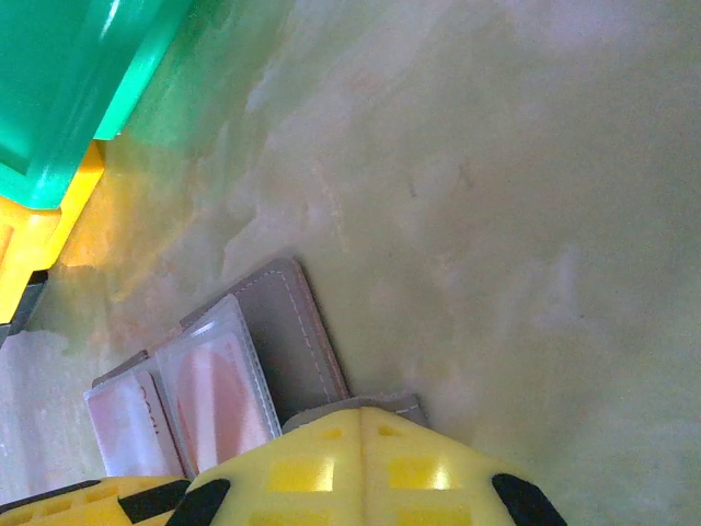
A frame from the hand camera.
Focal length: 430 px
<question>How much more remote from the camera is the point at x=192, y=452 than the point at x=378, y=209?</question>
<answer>42 mm</answer>
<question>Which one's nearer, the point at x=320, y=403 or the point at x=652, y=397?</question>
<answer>the point at x=652, y=397</answer>
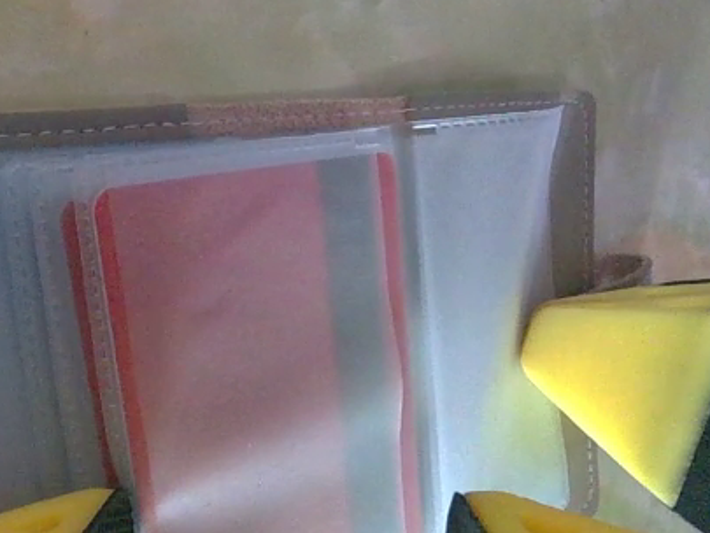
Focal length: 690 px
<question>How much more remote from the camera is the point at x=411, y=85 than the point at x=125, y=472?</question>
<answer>43 mm</answer>
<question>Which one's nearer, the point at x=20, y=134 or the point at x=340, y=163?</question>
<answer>the point at x=20, y=134</answer>
